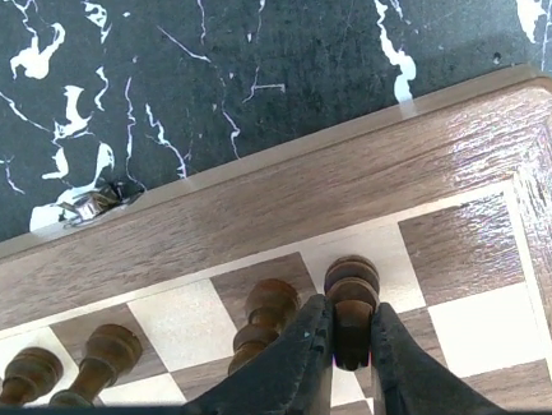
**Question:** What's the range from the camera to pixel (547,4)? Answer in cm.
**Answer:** ~14.8 centimetres

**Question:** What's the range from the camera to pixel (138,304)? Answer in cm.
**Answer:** ~18.5 centimetres

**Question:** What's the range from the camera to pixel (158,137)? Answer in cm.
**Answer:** ~18.7 centimetres

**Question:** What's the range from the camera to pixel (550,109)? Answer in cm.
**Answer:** ~13.5 centimetres

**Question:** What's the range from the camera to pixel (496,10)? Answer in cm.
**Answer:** ~15.1 centimetres

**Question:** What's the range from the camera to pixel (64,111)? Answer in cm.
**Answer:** ~19.0 centimetres

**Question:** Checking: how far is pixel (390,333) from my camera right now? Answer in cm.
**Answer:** ~10.9 centimetres

